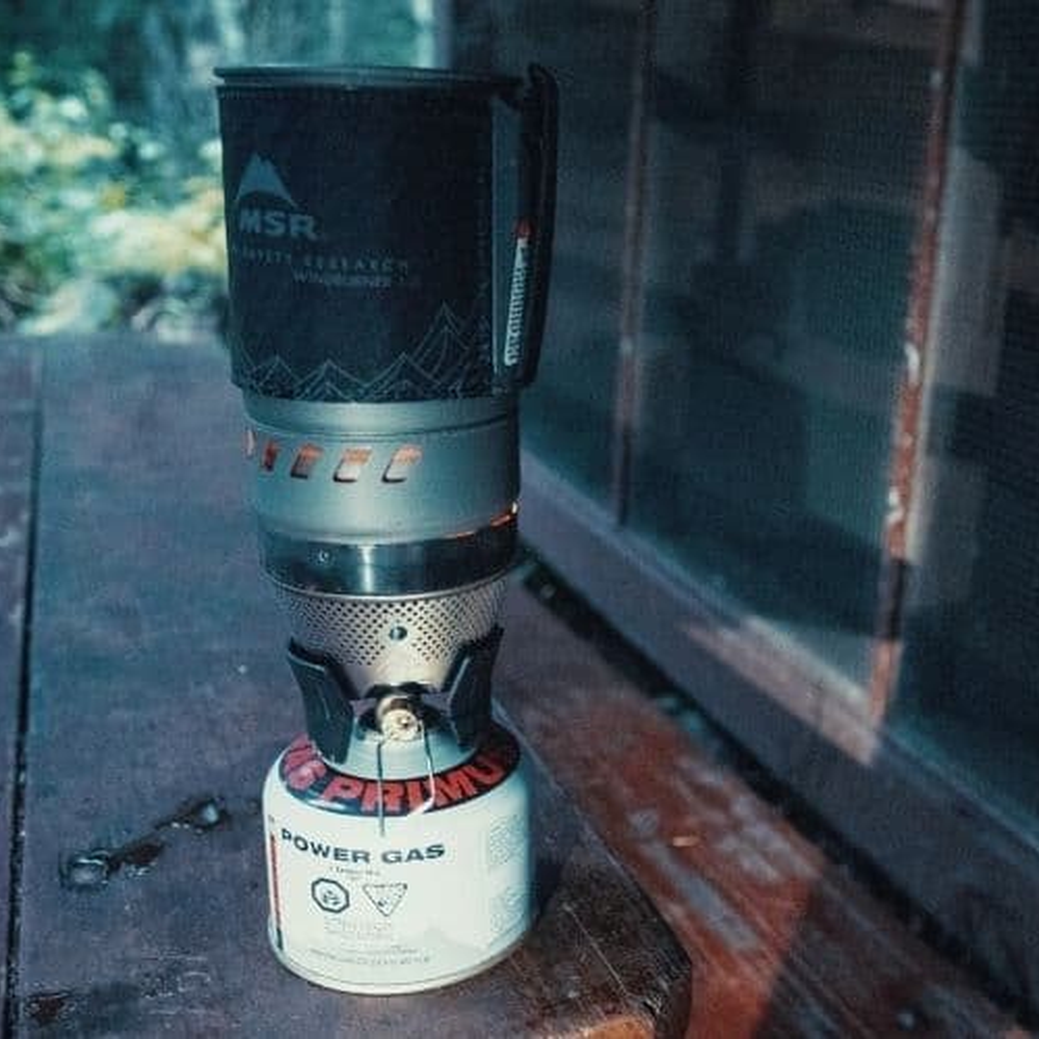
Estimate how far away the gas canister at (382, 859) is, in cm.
72.8
